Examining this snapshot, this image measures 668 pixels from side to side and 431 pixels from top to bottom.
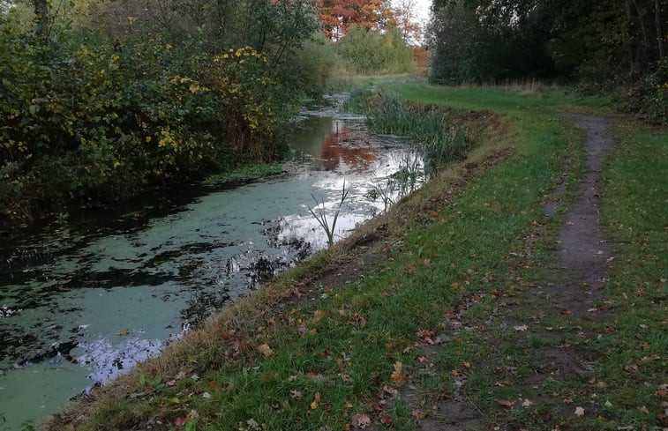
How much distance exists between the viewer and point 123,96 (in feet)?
34.4

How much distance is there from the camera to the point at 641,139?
41.3ft

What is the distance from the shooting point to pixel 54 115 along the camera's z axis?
9477mm

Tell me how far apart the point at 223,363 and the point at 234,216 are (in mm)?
5555

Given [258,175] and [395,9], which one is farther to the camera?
[395,9]

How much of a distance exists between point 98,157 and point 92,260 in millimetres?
2929

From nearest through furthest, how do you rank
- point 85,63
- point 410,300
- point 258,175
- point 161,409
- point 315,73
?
point 161,409 → point 410,300 → point 85,63 → point 258,175 → point 315,73

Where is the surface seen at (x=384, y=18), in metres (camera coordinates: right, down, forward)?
(6.60, -25.82, 66.62)

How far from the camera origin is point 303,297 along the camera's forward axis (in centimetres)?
564

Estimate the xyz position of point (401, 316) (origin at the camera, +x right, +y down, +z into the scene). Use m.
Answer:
(0.64, 0.95, 4.77)

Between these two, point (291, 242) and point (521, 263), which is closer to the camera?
point (521, 263)

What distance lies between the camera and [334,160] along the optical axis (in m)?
15.7

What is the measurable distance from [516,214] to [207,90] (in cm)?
807

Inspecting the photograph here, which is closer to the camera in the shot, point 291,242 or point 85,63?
point 291,242

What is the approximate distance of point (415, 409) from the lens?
3477mm

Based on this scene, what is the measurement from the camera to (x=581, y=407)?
3359 millimetres

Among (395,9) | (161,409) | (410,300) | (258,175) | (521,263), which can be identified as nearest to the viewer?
(161,409)

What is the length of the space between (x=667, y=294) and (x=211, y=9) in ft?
49.6

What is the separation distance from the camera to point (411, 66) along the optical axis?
197 feet

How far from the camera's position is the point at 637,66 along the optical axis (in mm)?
18609

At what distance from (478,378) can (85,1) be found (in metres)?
12.2

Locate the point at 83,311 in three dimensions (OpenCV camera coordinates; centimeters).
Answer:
(-294, 113, 595)

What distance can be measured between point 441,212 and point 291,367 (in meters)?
4.87
